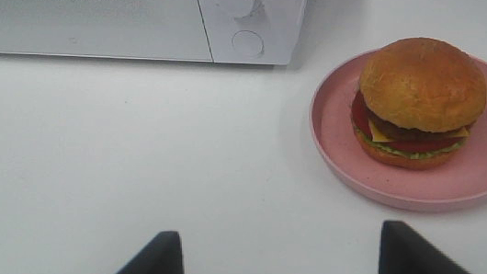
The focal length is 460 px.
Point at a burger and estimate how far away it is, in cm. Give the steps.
Location: (420, 100)
Opposite edges: (401, 167), (437, 40)
Span in the image = √((437 - 401)² + (167 - 40)²) = 132 px
Physical span ≈ 11.4 cm
Depth = focal length × physical span / span in the image = 460 × 11.4 / 132 = 39.7 cm
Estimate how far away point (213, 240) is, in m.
0.403
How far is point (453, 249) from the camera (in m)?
0.379
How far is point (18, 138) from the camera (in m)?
0.504
